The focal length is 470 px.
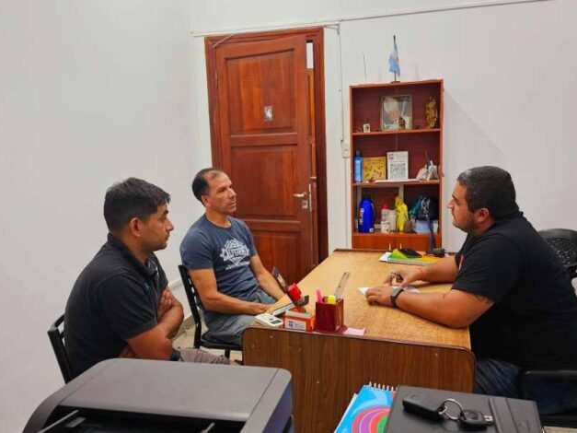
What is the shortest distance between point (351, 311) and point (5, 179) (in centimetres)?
171

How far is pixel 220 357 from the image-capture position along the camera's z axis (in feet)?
6.17

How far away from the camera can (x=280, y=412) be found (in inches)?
26.2

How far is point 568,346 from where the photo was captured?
1.59 meters

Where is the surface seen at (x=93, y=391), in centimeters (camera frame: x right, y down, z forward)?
(-30, 27, 73)

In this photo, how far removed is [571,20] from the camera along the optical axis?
10.7 feet

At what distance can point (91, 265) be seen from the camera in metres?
1.54

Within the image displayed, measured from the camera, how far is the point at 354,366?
1.52 metres

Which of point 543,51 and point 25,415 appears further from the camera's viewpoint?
point 543,51

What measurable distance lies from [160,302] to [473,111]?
2742 millimetres

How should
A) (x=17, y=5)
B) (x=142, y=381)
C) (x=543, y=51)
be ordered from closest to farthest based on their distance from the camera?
(x=142, y=381), (x=17, y=5), (x=543, y=51)

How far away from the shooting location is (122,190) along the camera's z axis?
165 cm

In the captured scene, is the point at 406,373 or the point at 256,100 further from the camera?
the point at 256,100

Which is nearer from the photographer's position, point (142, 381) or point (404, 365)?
point (142, 381)

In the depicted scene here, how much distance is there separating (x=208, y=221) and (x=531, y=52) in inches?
103

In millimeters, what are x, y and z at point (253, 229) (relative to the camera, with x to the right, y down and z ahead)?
(-292, 112, 3964)

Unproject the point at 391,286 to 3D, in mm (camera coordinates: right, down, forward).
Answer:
(442, 298, 2017)

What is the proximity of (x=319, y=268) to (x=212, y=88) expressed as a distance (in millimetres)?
2212

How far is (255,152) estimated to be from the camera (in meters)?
3.86

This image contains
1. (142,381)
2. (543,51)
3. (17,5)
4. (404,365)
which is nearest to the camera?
(142,381)

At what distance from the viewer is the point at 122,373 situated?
77 cm

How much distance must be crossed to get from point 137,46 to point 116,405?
3045 mm

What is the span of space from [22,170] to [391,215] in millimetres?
2436
